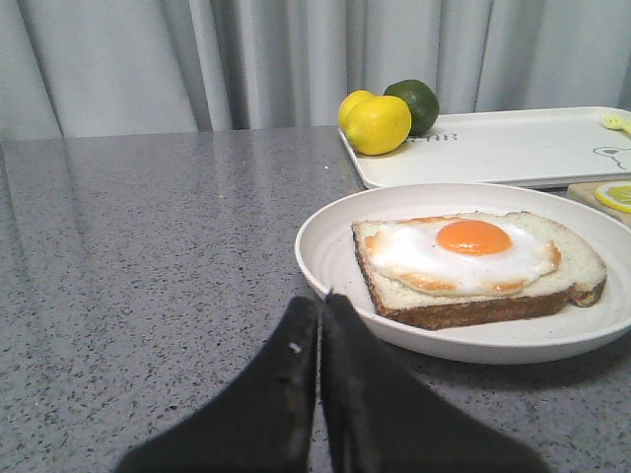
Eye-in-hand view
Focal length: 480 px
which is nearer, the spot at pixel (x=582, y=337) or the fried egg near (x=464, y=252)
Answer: Of the spot at pixel (x=582, y=337) and the fried egg near (x=464, y=252), the one in front from the camera's view is the spot at pixel (x=582, y=337).
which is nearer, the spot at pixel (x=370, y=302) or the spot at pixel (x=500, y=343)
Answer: Of the spot at pixel (x=370, y=302) and the spot at pixel (x=500, y=343), the one in front from the camera's view is the spot at pixel (x=500, y=343).
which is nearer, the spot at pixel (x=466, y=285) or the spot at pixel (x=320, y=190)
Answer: Of the spot at pixel (x=466, y=285) and the spot at pixel (x=320, y=190), the one in front from the camera's view is the spot at pixel (x=466, y=285).
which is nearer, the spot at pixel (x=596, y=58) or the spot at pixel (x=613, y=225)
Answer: Of the spot at pixel (x=596, y=58) and the spot at pixel (x=613, y=225), the one in front from the camera's view is the spot at pixel (x=613, y=225).
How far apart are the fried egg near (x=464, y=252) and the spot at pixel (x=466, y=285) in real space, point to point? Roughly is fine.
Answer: The distance separating the fried egg near (x=464, y=252) and the spot at pixel (x=466, y=285) is roughly 3 centimeters.
